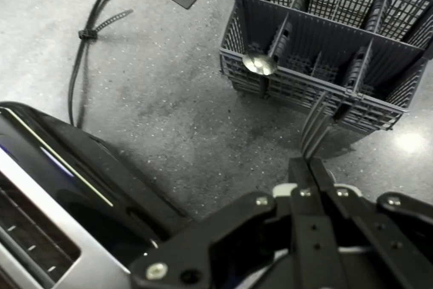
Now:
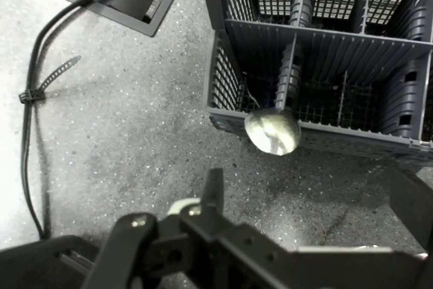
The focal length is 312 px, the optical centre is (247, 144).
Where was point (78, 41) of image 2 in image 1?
[131, 2]
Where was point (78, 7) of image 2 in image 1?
out of view
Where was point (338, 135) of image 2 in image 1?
[300, 79]
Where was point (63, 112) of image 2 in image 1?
[108, 50]
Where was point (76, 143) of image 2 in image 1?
[114, 74]
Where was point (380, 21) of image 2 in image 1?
[353, 25]
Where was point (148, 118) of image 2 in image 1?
[172, 66]
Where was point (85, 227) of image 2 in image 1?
[107, 136]
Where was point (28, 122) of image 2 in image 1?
[81, 52]
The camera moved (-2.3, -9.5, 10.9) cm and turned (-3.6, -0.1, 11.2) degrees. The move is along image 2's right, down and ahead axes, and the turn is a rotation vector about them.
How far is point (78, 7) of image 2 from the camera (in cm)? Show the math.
Match in image 1: out of view, so can't triangulate
Depth ≈ 40.4 cm
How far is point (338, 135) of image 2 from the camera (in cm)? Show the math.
Match in image 1: (300, 79)
Lens distortion: small
Corrected for the turn = (300, 79) rotated by (3.6, 0.1, -11.2) degrees = (286, 49)
Shift in y = 49 - 135 = -86 px
Pixels from centre = 49 - 144 = -95 px
Depth = (focal length × move down - pixels from centre × move ahead) / shift = (312 × (-9.5) - (-95) × 10.9) / (-86) = (-2964 - (-1035.5)) / (-86) = -1928.5 / (-86) = 22.4 cm
